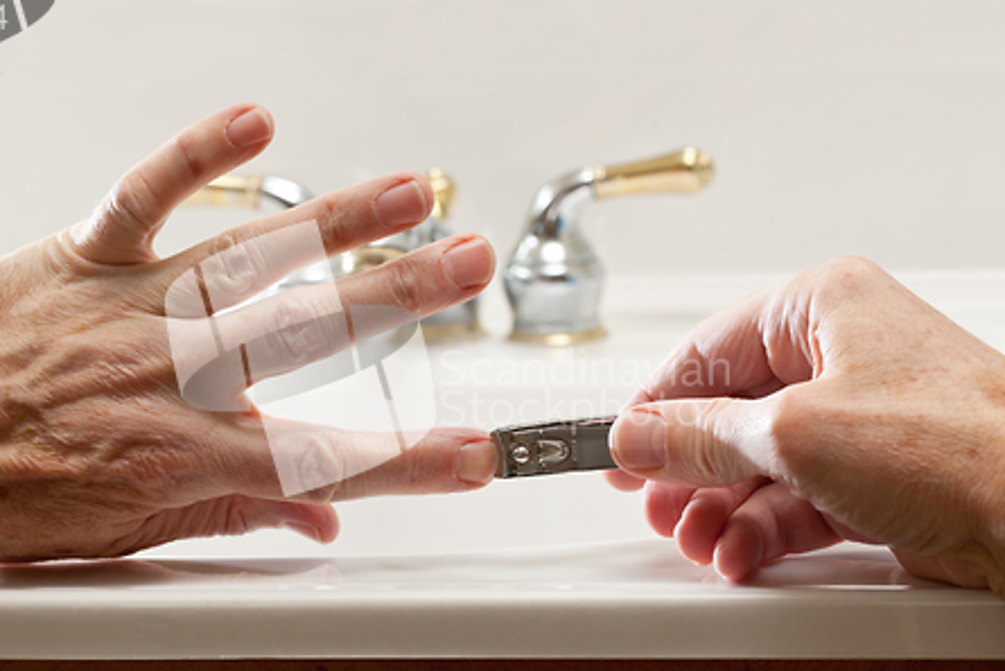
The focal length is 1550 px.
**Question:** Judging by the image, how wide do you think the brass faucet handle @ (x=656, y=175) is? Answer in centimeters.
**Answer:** 1.3

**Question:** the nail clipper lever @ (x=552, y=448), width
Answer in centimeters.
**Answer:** 1.4

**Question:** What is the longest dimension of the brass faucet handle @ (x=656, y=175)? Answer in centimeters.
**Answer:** 4.9

